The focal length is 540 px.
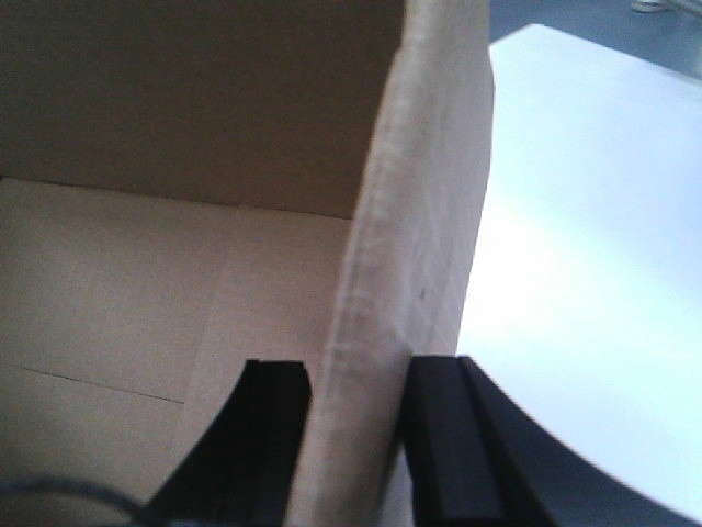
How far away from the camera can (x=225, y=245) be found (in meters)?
0.367

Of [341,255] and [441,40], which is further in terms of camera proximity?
[341,255]

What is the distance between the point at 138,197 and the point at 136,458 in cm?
16.9

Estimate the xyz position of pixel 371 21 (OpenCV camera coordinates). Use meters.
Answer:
(0.006, -0.064, 0.156)

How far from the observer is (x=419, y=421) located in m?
0.090

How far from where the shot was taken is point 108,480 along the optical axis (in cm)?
32.9

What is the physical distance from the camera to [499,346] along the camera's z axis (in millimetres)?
499

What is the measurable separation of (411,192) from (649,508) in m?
0.057

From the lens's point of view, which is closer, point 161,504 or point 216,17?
point 161,504

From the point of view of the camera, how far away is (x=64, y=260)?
39.0 cm

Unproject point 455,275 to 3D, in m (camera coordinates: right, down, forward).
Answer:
(0.039, 0.011, 0.203)

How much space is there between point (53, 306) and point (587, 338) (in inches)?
17.20

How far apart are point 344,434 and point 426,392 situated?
0.82 inches

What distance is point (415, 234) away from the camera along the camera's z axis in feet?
0.342

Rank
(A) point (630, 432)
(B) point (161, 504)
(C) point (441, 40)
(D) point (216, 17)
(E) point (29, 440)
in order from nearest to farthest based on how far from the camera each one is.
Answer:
(B) point (161, 504) < (C) point (441, 40) < (D) point (216, 17) < (E) point (29, 440) < (A) point (630, 432)

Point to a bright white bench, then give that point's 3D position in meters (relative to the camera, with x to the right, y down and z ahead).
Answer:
(591, 276), at (0.238, 0.030, 0.542)

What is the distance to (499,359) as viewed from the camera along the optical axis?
492 mm

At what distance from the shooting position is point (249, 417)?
0.304 feet
